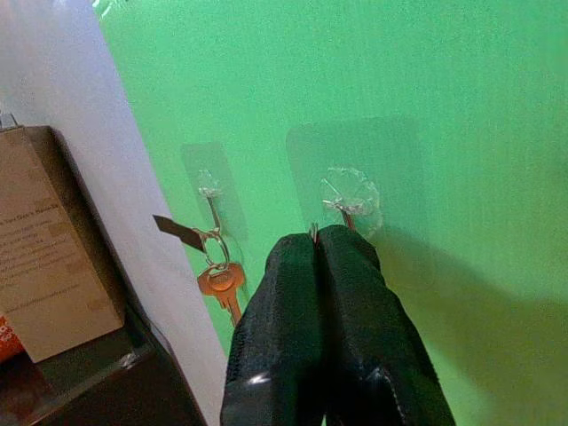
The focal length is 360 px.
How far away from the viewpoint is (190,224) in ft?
0.830

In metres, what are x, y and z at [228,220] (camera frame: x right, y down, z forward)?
(-0.029, 0.006, 0.199)

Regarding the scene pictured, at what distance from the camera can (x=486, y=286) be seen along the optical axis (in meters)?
0.090

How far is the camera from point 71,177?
0.680m

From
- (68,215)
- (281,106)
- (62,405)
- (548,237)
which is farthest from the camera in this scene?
(68,215)

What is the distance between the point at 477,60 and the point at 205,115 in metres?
0.125

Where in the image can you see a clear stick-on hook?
(348, 198)

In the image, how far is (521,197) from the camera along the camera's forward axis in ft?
0.249

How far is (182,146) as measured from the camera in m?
0.208

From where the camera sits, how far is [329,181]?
0.387ft

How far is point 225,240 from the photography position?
0.695ft

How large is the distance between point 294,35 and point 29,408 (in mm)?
702

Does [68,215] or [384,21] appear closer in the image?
[384,21]

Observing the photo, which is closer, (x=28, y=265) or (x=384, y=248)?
(x=384, y=248)

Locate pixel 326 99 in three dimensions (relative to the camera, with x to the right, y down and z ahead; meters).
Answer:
(0.013, -0.032, 0.105)

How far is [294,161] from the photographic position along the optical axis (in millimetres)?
129

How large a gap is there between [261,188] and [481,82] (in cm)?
9.8

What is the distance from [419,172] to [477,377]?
0.063 metres
